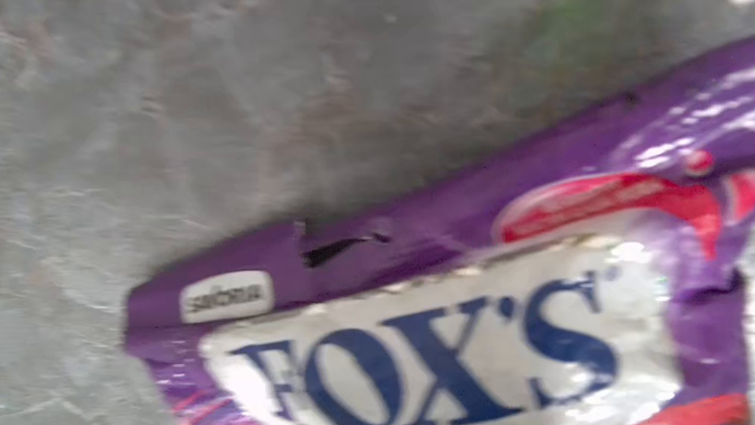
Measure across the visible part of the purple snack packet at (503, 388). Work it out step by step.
Real size ≈ 11.3 cm
Edges: (173, 409), (748, 374)
Size in pixels = √((748 − 173)² + (409 − 374)²) = 576 px
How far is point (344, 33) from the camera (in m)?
0.095
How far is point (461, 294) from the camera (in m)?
0.080
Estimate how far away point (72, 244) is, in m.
0.128
